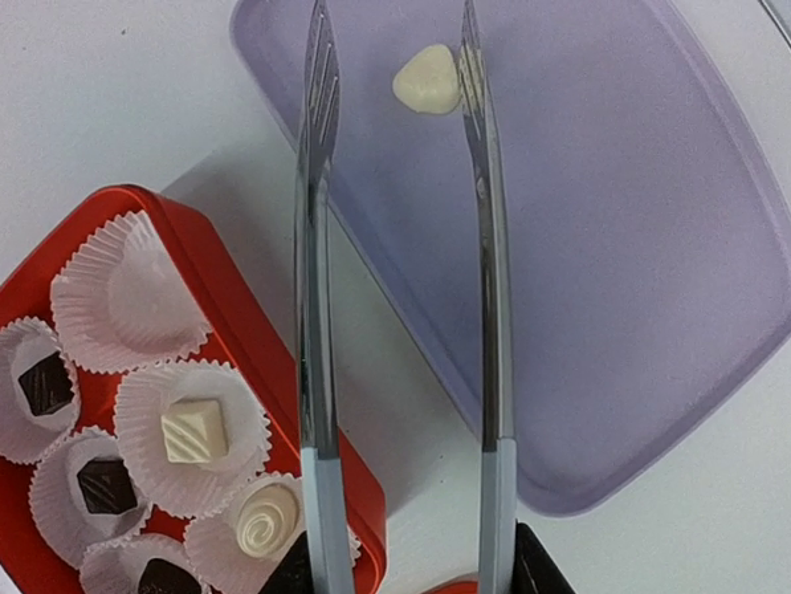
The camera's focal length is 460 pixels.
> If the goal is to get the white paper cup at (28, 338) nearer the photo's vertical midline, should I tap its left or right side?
Left
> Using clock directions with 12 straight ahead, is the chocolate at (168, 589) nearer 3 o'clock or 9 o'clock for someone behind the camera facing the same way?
9 o'clock
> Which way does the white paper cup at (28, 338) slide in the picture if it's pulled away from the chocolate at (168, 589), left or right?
Left
